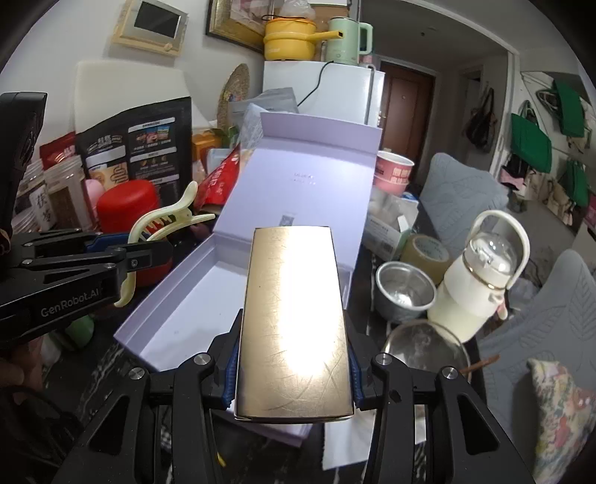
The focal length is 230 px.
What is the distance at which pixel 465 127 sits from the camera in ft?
4.64

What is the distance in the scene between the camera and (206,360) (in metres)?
0.08

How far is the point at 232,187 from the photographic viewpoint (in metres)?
0.38

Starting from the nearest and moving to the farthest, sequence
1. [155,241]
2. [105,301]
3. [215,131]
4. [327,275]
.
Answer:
[105,301] < [327,275] < [155,241] < [215,131]

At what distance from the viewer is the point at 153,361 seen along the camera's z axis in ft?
0.72

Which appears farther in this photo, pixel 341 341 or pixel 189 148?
pixel 189 148

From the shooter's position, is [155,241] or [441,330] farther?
[441,330]

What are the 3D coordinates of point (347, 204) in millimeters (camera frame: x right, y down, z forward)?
(82, -75, 333)

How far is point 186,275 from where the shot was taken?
29.8cm

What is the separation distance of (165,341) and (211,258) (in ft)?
0.50

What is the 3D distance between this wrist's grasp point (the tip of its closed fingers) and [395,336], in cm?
9.3

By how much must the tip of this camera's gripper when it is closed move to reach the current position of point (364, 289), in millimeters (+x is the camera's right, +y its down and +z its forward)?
(116, 20, 229)

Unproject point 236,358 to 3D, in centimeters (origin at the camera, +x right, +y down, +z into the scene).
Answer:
(-2.4, 4.4, 8.7)

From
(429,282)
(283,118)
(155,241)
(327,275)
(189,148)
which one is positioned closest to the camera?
(327,275)

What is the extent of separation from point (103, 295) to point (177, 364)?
0.20 m

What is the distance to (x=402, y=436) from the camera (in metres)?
0.04

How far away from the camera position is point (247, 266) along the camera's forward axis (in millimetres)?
359

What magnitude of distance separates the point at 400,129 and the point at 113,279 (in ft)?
12.83

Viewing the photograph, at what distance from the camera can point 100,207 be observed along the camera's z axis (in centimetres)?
22.6

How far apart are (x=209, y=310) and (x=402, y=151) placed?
3832 mm

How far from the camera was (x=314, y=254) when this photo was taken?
0.413 ft

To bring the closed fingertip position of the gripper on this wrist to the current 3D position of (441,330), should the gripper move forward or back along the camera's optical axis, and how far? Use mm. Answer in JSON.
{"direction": "forward", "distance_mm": 38}

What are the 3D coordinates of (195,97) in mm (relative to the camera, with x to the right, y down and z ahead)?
(-305, -487, 545)

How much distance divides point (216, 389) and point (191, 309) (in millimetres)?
254

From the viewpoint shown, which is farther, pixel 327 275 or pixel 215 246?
pixel 215 246

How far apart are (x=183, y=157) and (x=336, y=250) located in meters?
0.29

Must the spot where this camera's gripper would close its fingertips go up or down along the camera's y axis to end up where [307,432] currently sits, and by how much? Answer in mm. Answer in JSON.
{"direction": "down", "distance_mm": 106}
